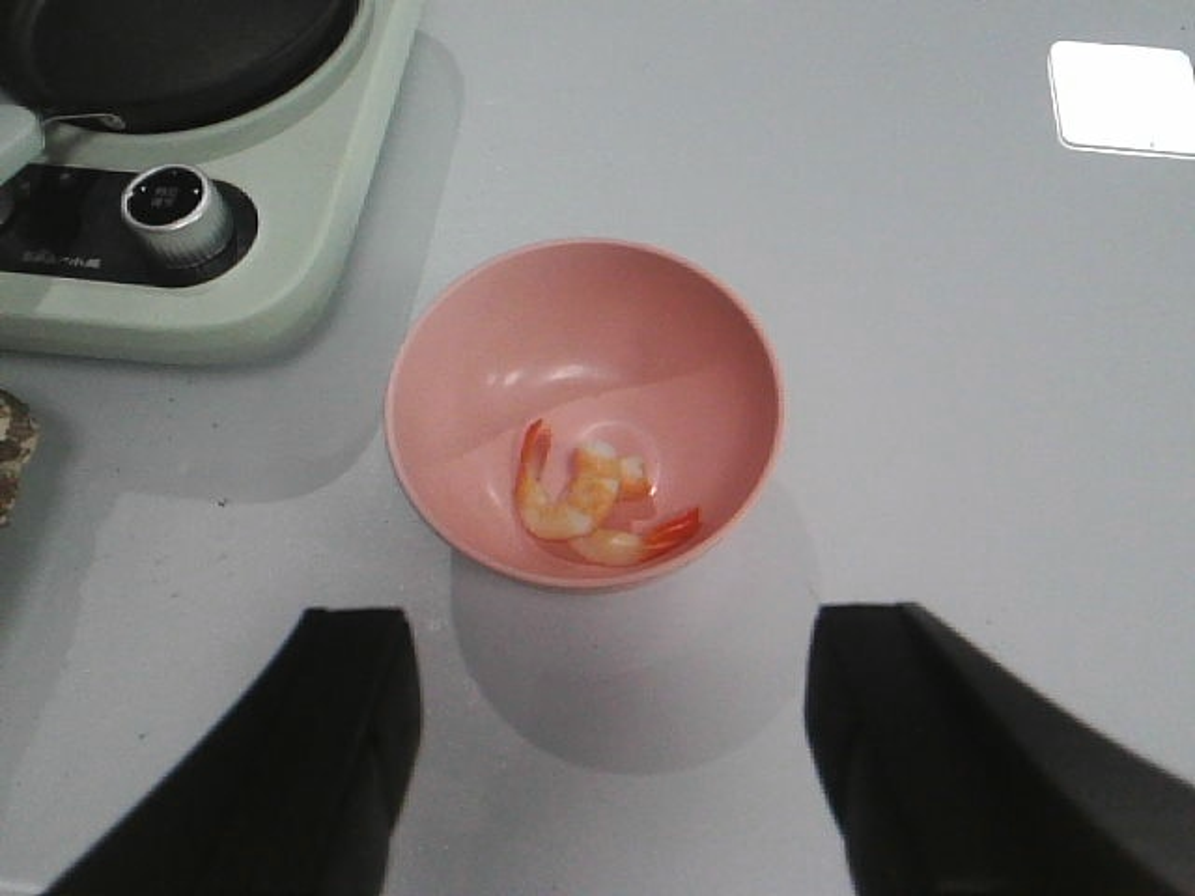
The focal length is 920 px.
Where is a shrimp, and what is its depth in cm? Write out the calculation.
Location: (607, 546)
Opposite edges: (580, 554), (697, 529)
Span in pixels = √((697 − 580)² + (554 − 529)²) = 120 px
Real span ≈ 4.2 cm
Depth = focal length × real span / span in pixels = 920 × 4.2 / 120 = 32.2 cm
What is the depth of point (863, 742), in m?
0.089
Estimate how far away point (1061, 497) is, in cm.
35.1
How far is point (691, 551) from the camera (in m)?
0.279
